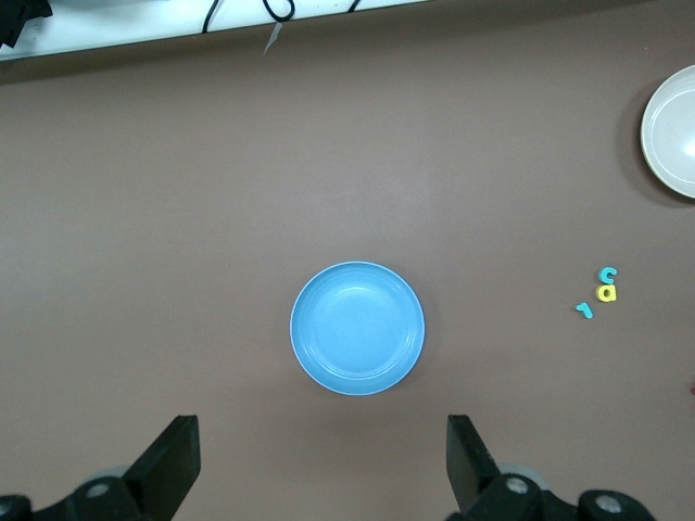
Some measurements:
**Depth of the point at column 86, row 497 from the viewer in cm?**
10.0 centimeters.

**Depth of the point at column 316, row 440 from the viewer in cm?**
64.1 centimeters.

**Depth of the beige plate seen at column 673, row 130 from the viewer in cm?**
61.2 centimeters.

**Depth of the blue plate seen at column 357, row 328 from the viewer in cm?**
63.2 centimeters.

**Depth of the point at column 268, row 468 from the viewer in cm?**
64.4 centimeters.

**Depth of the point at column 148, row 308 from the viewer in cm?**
65.5 centimeters.

